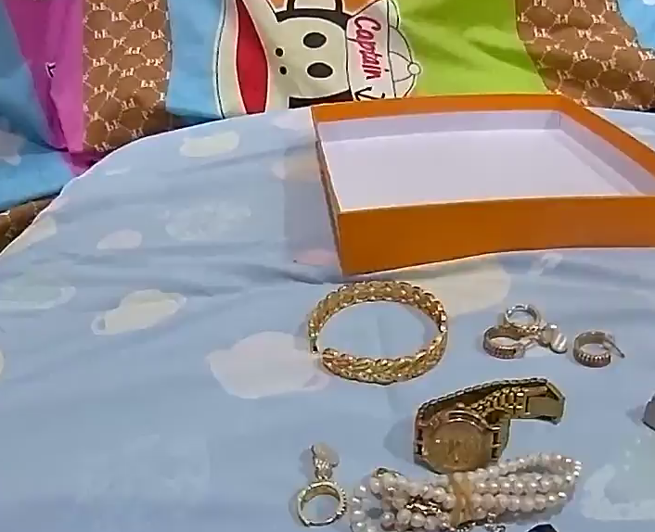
Could you work out the distance between the spot at (29, 440) and the gold watch located at (483, 420)?
[a] 16.8 centimeters
[b] 8.7 centimeters
a
Range to the spot at (550, 171)?
[a] 18.2 centimeters
[b] 72.6 centimeters
[c] 9.1 centimeters
[d] 36.3 centimeters
d
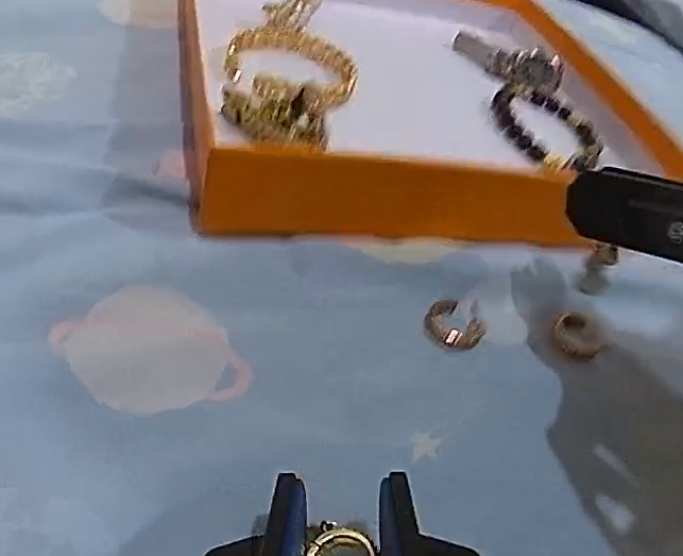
Could you work out the distance between the spot at (678, 385) and the spot at (390, 400)?
[a] 14.9 centimeters
[b] 10.5 centimeters
b
Range to the spot at (563, 486)?
[a] 3.9 centimeters
[b] 16.0 centimeters
[c] 7.9 centimeters
b
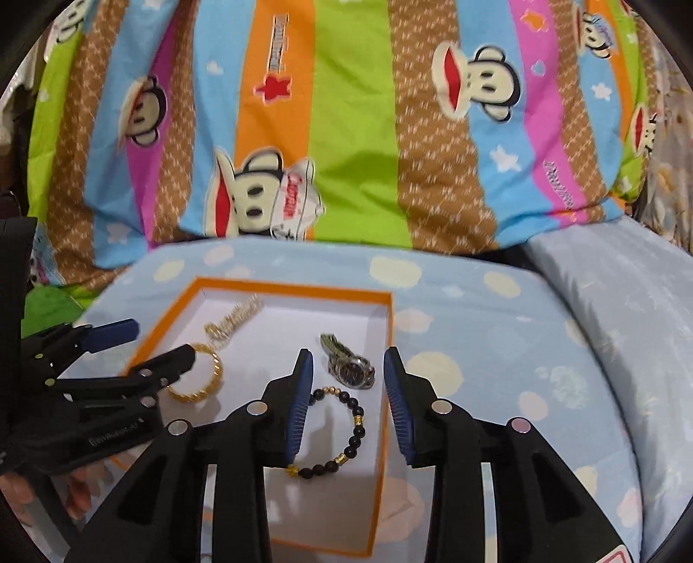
Could you work out the distance between the watch located at (350, 366) and the spot at (316, 305)?
[a] 5.7 centimeters
[b] 18.2 centimeters
[c] 8.3 centimeters
[d] 12.3 centimeters
c
Range to the spot at (324, 420)?
[a] 24.6 centimeters
[b] 34.9 centimeters
[c] 17.3 centimeters
c
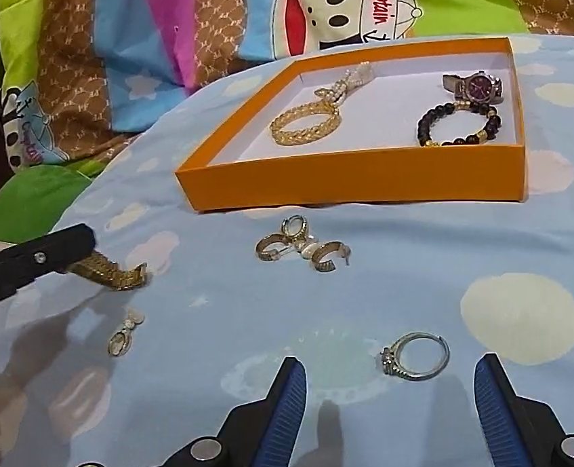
Could you work out the distance between the purple-faced watch located at (474, 87) and the spot at (500, 184)?
[a] 5.9 centimeters
[b] 13.0 centimeters
b
Range to the spot at (87, 439)?
[a] 9.0 centimeters
[b] 17.3 centimeters
b
